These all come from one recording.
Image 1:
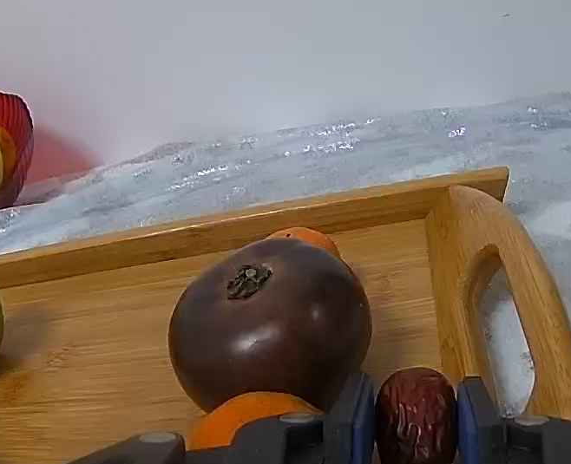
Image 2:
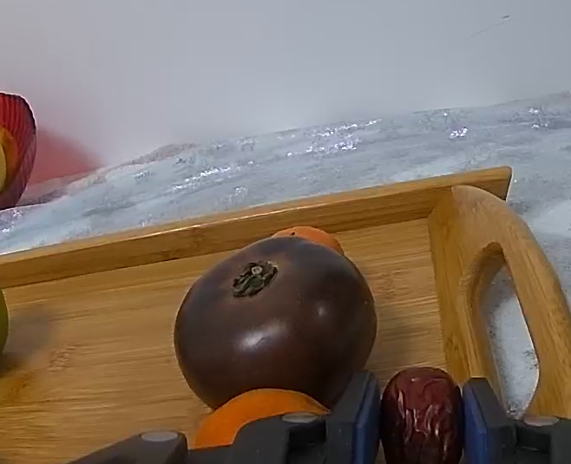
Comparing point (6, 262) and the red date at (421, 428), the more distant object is point (6, 262).
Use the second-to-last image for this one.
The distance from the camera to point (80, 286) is 33.7 cm.
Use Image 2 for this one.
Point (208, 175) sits 49.5 cm from the camera.
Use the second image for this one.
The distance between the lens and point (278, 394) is 14.9 cm.
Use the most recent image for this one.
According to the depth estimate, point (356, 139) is 49.6 cm from the camera.
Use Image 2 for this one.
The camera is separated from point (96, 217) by 47.4 cm.
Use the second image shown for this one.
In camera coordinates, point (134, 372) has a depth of 25.4 cm.
